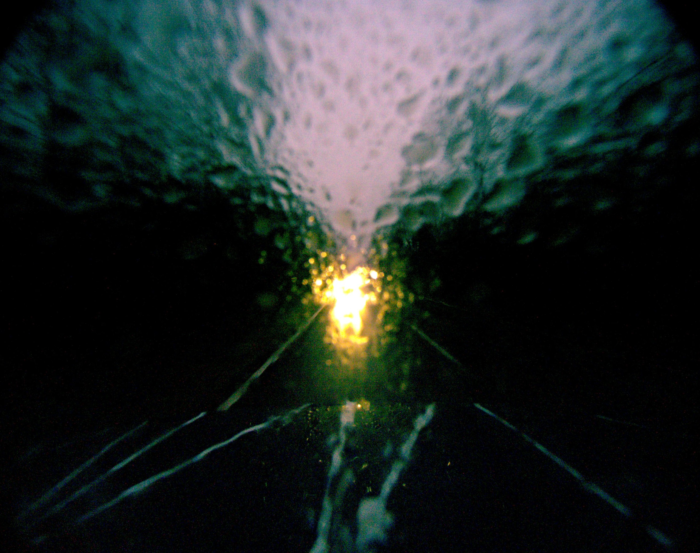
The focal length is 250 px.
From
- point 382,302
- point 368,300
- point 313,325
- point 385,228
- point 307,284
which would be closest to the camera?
point 313,325

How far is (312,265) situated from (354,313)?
44127 millimetres

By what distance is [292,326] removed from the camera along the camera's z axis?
9066 millimetres

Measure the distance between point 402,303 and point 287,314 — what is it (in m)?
6.58

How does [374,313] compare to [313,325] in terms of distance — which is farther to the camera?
[374,313]

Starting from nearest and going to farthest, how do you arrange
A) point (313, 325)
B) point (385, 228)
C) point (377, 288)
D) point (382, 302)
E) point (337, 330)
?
point (337, 330) → point (313, 325) → point (382, 302) → point (377, 288) → point (385, 228)

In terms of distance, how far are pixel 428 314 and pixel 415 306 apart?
2.79 meters

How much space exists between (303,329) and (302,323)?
1.33 metres

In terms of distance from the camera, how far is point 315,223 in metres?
59.6

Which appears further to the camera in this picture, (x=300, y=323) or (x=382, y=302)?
(x=382, y=302)

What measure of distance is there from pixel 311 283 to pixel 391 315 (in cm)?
4125

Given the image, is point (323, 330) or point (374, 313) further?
point (374, 313)

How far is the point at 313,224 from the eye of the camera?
61776 millimetres

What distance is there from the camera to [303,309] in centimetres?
1397

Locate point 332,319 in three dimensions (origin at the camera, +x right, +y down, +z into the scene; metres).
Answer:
(-0.74, 1.60, 9.72)

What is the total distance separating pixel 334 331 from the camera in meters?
7.60

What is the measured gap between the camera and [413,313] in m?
10.7

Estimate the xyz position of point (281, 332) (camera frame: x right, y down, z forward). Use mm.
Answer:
(-2298, 1751, 8124)

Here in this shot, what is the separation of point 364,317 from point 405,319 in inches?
67.1

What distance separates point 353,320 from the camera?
932cm

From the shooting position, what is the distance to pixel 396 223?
6351 centimetres

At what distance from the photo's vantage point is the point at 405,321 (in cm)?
884

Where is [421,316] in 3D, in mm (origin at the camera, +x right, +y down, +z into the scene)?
(2871, 1512, 10068)
